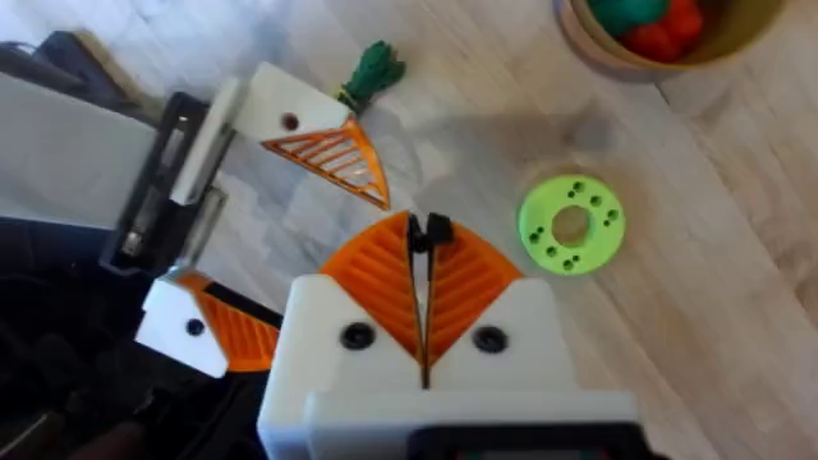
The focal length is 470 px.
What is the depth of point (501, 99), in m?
0.412
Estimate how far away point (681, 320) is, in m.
0.437
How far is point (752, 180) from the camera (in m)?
0.412
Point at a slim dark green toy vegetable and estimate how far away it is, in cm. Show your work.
Position in the image: (372, 70)
Edges: (357, 65), (382, 90)
Apparent size = √((382 - 357)² + (90 - 65)²) = 35 px
Physical size ≈ 2.9 cm
Distance from the camera = focal length · physical size / apparent size = 470 · 2.9 / 35 = 38.9 cm
